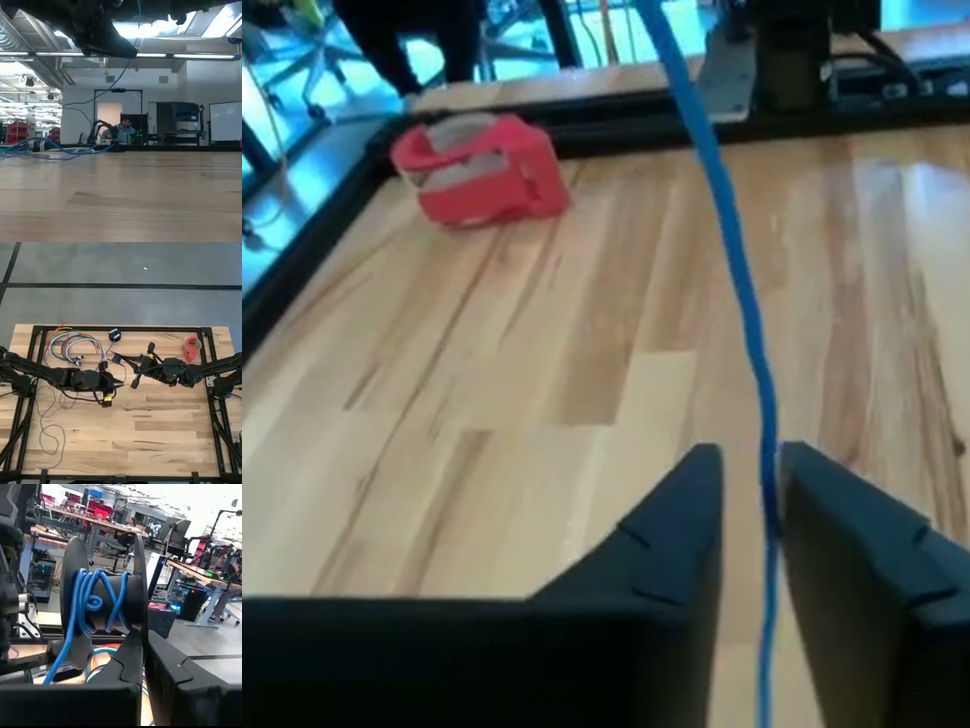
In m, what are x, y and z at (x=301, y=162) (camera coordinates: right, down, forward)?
(-1.338, -0.893, 3.068)

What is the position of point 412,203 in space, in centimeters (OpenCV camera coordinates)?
(-16.4, -13.9, 58.7)

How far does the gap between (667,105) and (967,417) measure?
39.2 cm

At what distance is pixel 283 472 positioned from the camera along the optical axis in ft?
1.29

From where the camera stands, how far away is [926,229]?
393 mm

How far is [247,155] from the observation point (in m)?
2.98

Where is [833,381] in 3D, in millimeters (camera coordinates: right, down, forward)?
(119, 9, 330)

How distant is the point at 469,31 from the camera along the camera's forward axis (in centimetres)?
256.6

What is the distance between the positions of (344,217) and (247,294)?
11.4cm

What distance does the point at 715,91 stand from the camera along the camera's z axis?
52.6 centimetres

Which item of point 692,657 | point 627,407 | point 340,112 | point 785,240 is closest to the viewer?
point 692,657

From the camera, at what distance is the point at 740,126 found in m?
0.51

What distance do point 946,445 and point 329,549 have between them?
1.006 feet

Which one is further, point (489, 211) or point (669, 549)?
point (489, 211)

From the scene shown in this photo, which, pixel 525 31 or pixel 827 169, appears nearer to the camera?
pixel 827 169

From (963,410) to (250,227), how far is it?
115.25 inches

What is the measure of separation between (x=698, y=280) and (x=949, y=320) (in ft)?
0.50

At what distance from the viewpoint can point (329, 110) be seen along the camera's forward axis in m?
3.37

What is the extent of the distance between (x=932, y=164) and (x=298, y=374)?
1.496 ft

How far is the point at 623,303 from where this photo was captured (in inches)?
16.45

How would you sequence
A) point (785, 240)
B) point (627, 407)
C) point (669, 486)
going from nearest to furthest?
point (669, 486)
point (627, 407)
point (785, 240)

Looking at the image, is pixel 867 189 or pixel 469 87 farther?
pixel 469 87

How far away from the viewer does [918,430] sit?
297 mm
